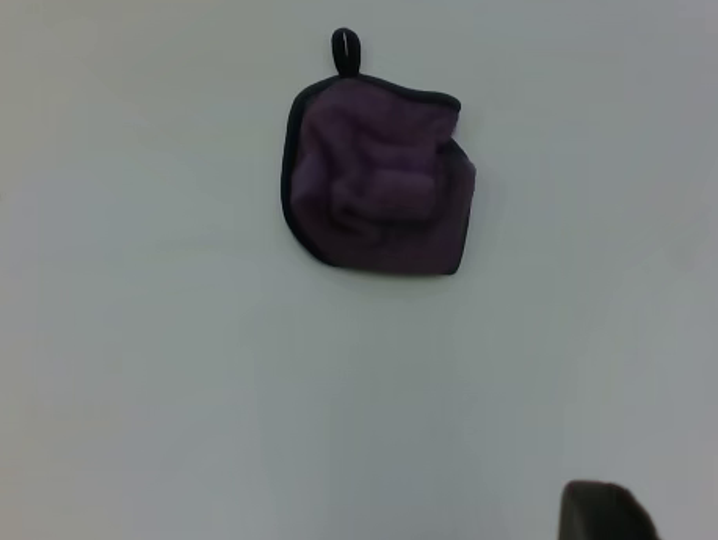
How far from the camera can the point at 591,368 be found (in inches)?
21.12

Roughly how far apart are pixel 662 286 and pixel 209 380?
26.9 cm

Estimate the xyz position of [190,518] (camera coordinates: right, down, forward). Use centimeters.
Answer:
(-8.4, 12.5, 47.4)

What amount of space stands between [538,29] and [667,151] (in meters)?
0.128

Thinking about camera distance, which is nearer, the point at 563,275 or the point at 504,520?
the point at 504,520

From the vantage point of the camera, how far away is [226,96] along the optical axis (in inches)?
24.67

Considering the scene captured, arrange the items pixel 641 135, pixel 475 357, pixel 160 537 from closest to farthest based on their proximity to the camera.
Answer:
pixel 160 537 → pixel 475 357 → pixel 641 135

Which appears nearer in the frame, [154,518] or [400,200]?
[154,518]

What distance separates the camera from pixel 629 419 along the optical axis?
1.709ft

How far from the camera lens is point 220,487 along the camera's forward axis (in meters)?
0.484

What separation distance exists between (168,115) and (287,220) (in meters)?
0.115

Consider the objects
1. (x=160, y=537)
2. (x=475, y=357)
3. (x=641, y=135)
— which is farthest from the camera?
(x=641, y=135)

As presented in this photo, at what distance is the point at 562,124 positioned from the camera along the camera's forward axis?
0.633 m

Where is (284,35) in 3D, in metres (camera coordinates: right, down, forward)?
(-0.051, -0.162, 0.660)

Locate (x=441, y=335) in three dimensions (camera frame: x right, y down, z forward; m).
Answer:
(0.046, 0.037, 0.541)

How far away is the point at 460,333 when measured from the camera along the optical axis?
1.779 feet

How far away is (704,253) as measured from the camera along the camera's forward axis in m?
0.584

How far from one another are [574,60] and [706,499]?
0.310 m

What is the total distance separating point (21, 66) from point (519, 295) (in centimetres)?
35.7

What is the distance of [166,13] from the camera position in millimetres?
664

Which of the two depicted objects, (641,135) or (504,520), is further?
(641,135)

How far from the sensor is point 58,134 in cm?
60.0

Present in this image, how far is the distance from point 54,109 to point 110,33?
7.5cm
